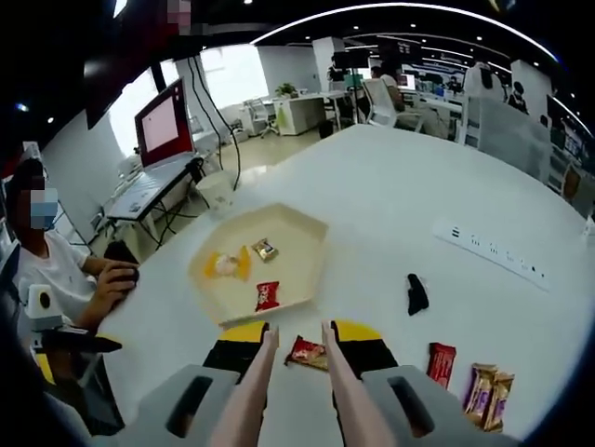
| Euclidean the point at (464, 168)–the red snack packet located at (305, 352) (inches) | 24 |
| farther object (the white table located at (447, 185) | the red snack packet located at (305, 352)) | white table |
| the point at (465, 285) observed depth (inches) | 7 |
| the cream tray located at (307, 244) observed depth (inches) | 11 |
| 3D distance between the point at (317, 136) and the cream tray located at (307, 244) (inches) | 138 |
